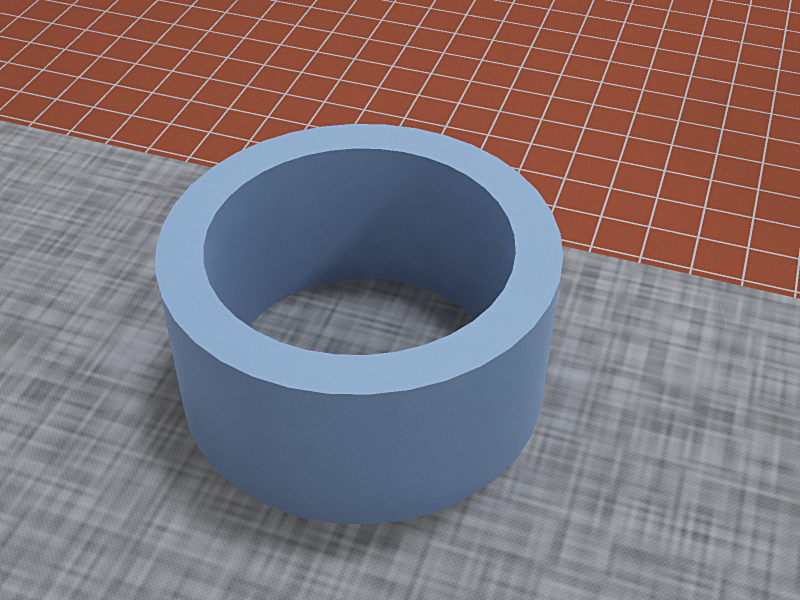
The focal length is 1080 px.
Relative to the camera, the spot at pixel (523, 30) sits at a depth of 5.2 ft.
The camera is separated from the spot at pixel (112, 41) by 5.2 ft.
Between the spot at pixel (152, 274) and the spot at pixel (80, 83), the distance is 4.1 ft.
From the viewpoint of this photo, the spot at pixel (80, 83) is 4.9 ft away.
From the camera's viewpoint, the closer of the spot at pixel (307, 59) and the spot at pixel (152, 274) is the spot at pixel (152, 274).
The camera is separated from the spot at pixel (304, 206) by 1.0 ft.
